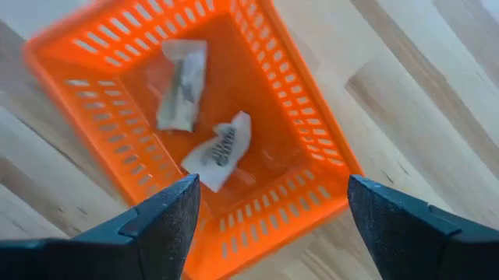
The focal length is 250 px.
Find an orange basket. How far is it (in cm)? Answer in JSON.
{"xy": [97, 61], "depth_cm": 14.5}
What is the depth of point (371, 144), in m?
0.194
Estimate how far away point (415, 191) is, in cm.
20.2
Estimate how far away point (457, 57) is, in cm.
18.9
